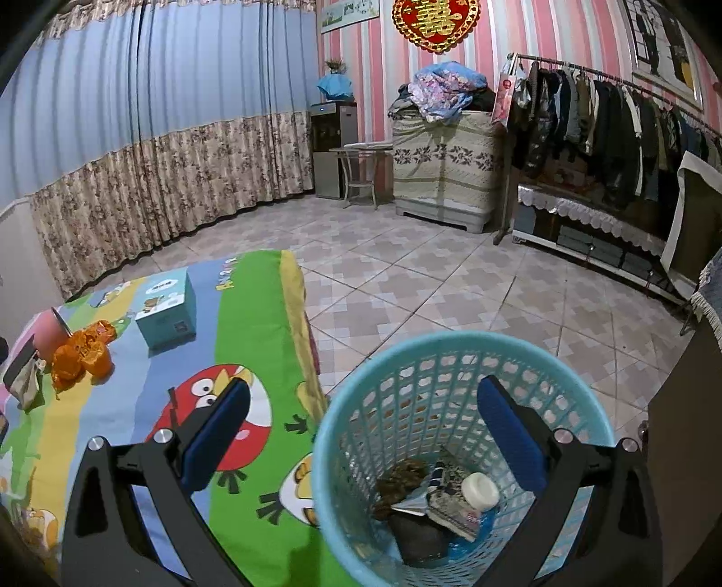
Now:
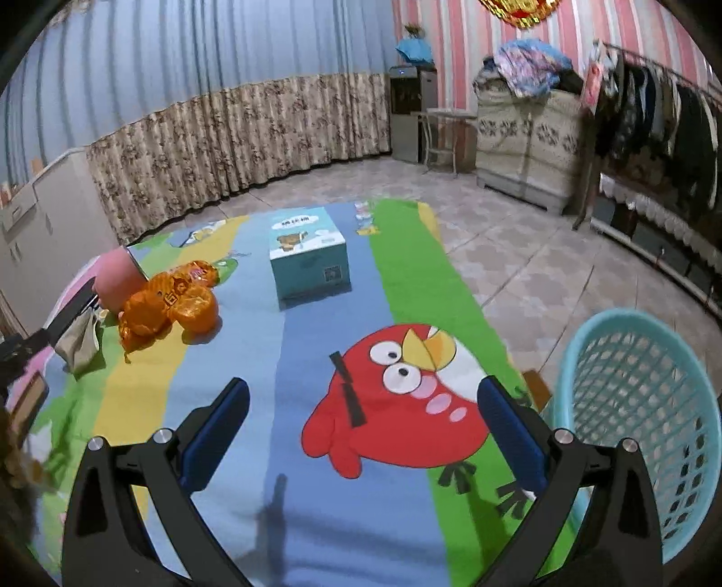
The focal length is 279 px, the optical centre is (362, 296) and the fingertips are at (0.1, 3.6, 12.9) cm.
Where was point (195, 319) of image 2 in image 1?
[94, 367]
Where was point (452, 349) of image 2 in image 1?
[250, 383]
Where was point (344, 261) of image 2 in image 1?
[189, 317]
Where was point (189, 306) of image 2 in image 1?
[94, 356]
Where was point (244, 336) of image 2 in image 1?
[125, 377]
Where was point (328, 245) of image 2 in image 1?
[171, 306]
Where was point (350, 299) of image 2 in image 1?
[191, 346]
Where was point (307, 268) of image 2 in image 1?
[161, 325]
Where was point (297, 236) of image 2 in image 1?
[156, 299]
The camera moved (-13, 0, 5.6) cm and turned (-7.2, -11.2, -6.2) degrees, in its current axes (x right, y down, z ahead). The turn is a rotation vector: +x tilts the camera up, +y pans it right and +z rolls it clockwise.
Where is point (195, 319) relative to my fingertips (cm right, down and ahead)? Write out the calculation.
Match in image 1: (94, 367)
Lens distortion: too large to triangulate
Estimated depth ~ 21.4 cm
Right of the camera ~ -14.7 cm
Down from the camera ~ 2.1 cm
Offset = (right, down, depth) - fingertips = (-14.7, 2.1, 21.4) - (0.1, 3.6, 12.9) = (-14.8, -1.5, 8.5) cm
If I closed now, would that point be between the fingertips? no
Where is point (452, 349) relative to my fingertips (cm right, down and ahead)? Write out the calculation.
Match in image 1: (250, 383)
Lens distortion: too large to triangulate
Estimated depth ~ 20.1 cm
Right of the camera ~ 6.9 cm
Down from the camera ~ 4.0 cm
Offset = (right, down, depth) - fingertips = (6.9, 4.0, 20.1) - (0.1, 3.6, 12.9) = (6.8, 0.4, 7.2) cm
If I closed now, would that point be between the fingertips? no
